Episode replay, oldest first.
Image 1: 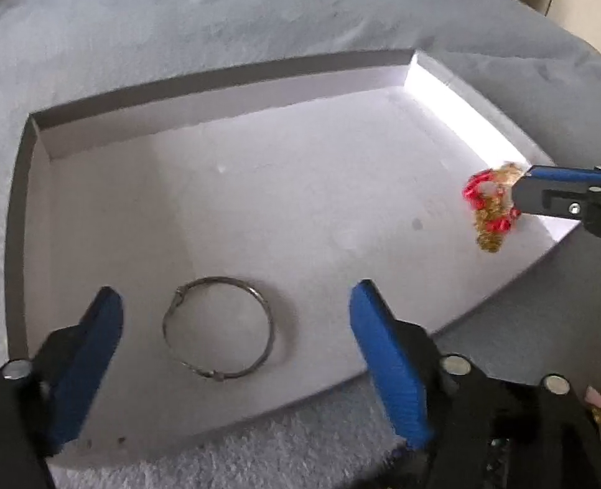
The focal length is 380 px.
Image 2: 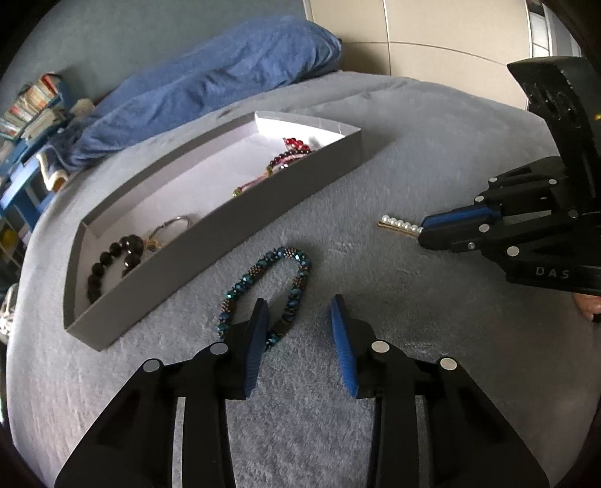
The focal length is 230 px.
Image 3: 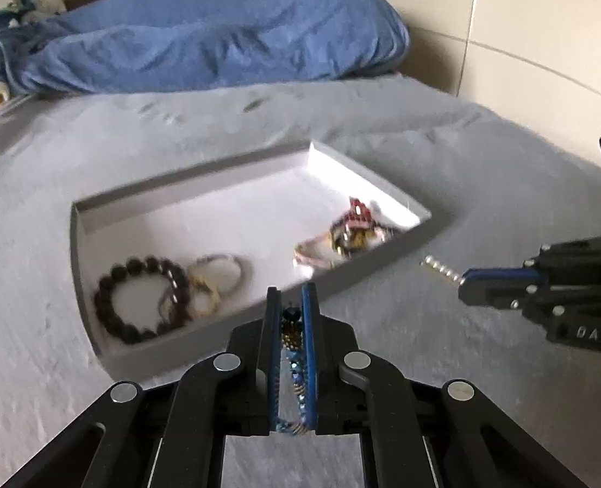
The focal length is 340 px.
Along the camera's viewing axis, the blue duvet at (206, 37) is 31.2 inches out.
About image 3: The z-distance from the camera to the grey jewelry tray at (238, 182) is 14.6 inches.
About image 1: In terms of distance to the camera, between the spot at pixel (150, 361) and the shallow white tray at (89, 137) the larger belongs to the shallow white tray at (89, 137).
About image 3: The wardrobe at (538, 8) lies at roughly 32.7 inches from the camera.
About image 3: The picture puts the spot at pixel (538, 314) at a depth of 6.1 inches.
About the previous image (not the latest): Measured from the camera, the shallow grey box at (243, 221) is 6.0 inches away.
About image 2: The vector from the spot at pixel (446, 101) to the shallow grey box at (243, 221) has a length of 21.3 inches.
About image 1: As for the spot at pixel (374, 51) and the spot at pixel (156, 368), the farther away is the spot at pixel (374, 51).
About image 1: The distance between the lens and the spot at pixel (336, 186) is 8.6 inches.
